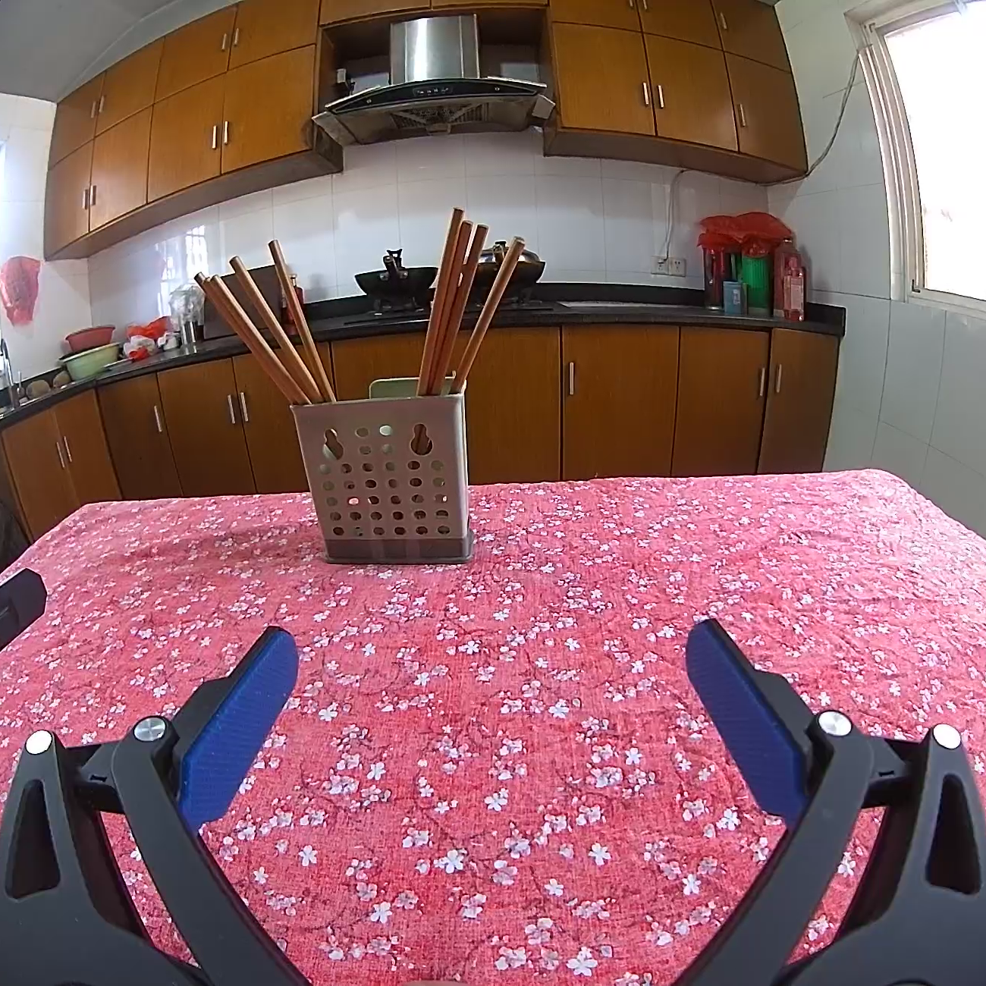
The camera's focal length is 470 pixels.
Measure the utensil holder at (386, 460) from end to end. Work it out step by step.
Real span: about 14.7 cm
Edges: (377, 380), (388, 561)
Span in the image = sqrt((388 - 377)^2 + (561 - 380)^2) = 181 px
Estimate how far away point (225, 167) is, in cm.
124.5
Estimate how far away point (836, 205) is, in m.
1.187
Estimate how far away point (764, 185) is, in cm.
159.8
